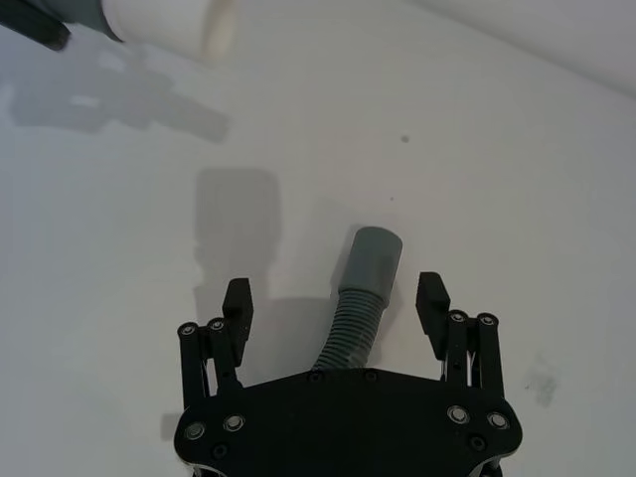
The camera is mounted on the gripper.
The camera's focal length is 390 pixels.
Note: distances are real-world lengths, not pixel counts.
how far between the point at (383, 176) and the point at (323, 463)
A rough figure will do. -> Straight line: 20 centimetres.
Which of these is closer to the viewer: the point at (227, 196) or the point at (89, 443)? -> The point at (89, 443) is closer to the camera.
What's the 3D distance the point at (36, 391) to the point at (227, 196)? A rough figure will do. -> About 14 centimetres.
How far do you reckon the point at (89, 443) is from the point at (553, 340)? A rough figure will do. -> They're about 25 centimetres apart.
